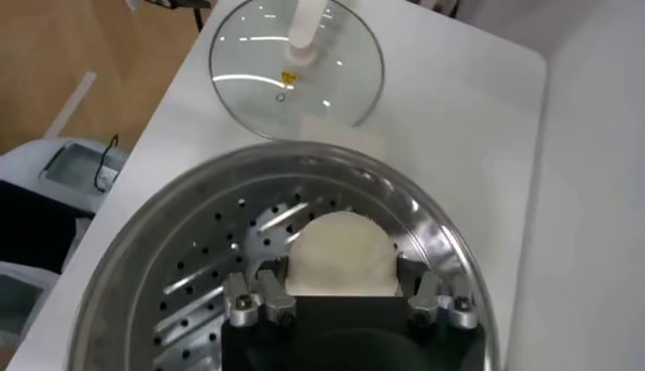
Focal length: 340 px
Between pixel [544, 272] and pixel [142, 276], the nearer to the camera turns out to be pixel [142, 276].
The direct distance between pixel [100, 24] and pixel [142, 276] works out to 154.6 cm.
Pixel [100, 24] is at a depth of 137.1 cm.
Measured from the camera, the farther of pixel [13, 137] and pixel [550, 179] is pixel [13, 137].
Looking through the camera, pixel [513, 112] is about 57.2 cm away.
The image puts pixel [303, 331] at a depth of 14.1 cm.
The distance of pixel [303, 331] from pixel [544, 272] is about 44.5 cm.
